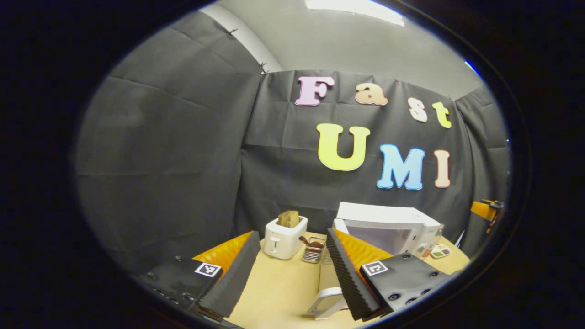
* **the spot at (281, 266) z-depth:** 46.7 centimetres
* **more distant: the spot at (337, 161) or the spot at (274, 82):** the spot at (274, 82)
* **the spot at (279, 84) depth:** 110.5 centimetres
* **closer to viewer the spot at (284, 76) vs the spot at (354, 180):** the spot at (354, 180)
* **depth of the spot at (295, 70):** 112.2 centimetres
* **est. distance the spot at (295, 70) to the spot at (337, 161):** 107.6 centimetres
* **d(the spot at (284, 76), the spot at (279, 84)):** 13.4 centimetres
